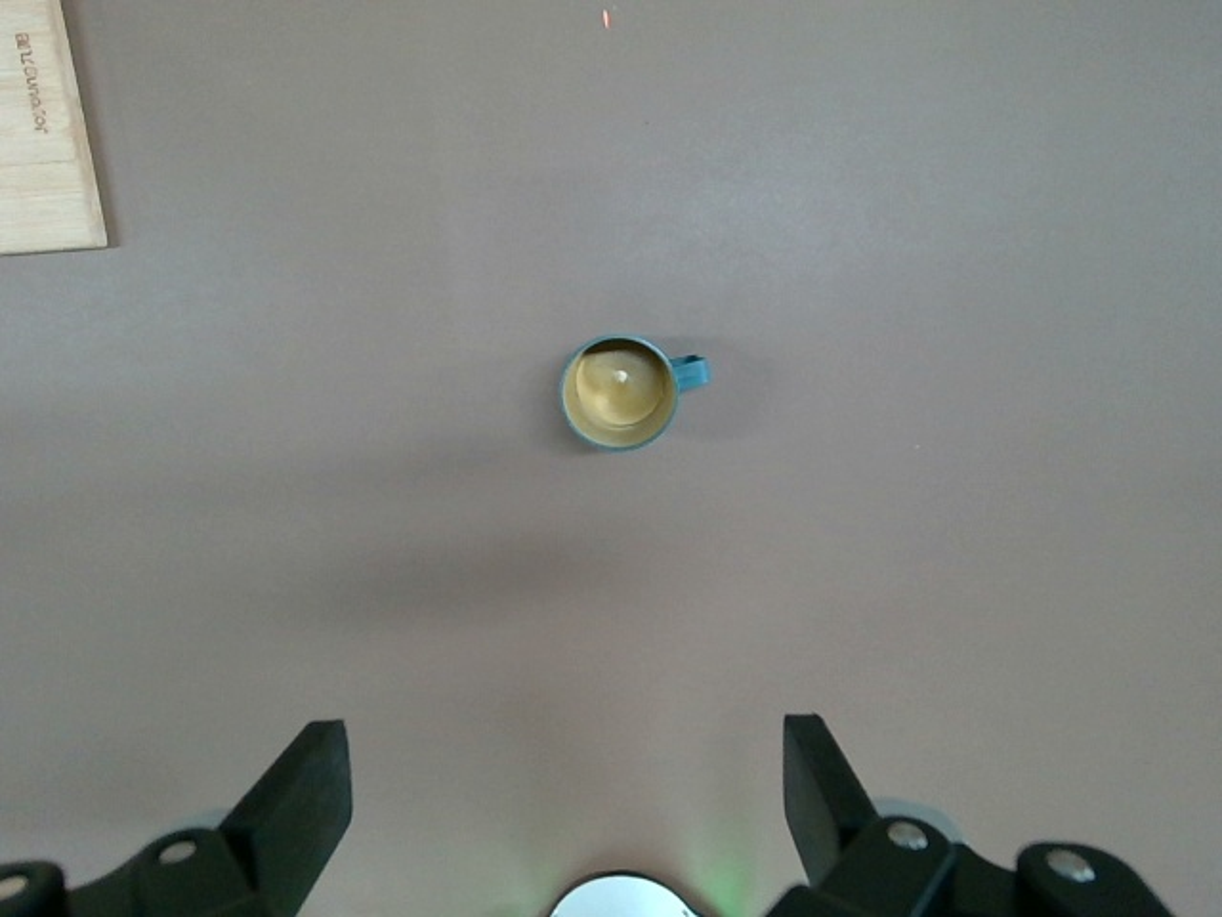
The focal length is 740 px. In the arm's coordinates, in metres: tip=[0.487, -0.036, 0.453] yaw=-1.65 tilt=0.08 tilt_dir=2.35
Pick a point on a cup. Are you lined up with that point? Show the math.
Cup: at (621, 386)
Going straight down, the gripper lands at: (626, 441)
Error right in the picture ≈ -0.004 m
Error up in the picture ≈ 0.041 m
Picture right, in the arm's axes = (cos(yaw), sin(yaw)) = (cos(-1.65), sin(-1.65)) = (-0.079, -0.997)
Picture up, in the arm's axes = (-sin(yaw), cos(yaw)) = (0.997, -0.079)
Move = error right * picture right + error up * picture up = -0.004 * (-0.079, -0.997) + 0.041 * (0.997, -0.079) = (0.041, 0.001) m
New position = tip + move = (0.487, -0.036) + (0.041, 0.001) = (0.528, -0.035) m
Length of the move = sqrt(0.041^2 + 0.001^2) = 0.041 m
Lined up (within 0.02 m)? 0.041 >= 0.02, so no
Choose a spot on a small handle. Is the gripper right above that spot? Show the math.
Small handle: at (694, 373)
Going straight down, the gripper lands at: (626, 441)
Error right in the picture ≈ 0.052 m
Error up in the picture ≈ 0.052 m
Picture right, in the arm's axes = (cos(yaw), sin(yaw)) = (cos(-1.65), sin(-1.65)) = (-0.079, -0.997)
Picture up, in the arm's axes = (-sin(yaw), cos(yaw)) = (0.997, -0.079)
Move = error right * picture right + error up * picture up = 0.052 * (-0.079, -0.997) + 0.052 * (0.997, -0.079) = (0.048, -0.056) m
New position = tip + move = (0.487, -0.036) + (0.048, -0.056) = (0.535, -0.092) m
Length of the move = sqrt(0.048^2 + (-0.056)^2) = 0.074 m
Lined up (within 0.02 m)? 0.074 >= 0.02, so no
